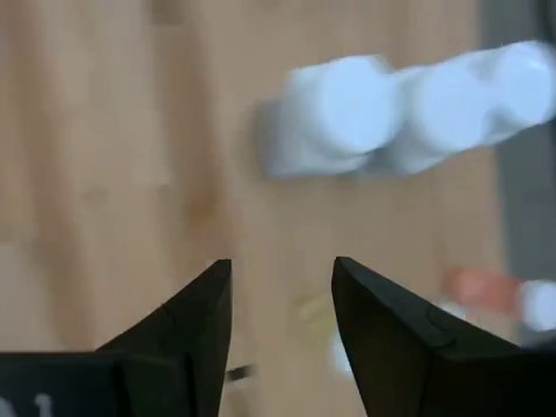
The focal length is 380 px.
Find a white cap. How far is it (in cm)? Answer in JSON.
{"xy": [546, 295], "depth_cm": 20.1}
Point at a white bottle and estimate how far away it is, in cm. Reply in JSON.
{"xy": [522, 70], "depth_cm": 16.4}
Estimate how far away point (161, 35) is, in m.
0.35
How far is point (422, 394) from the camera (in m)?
0.06
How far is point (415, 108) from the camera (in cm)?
16.5
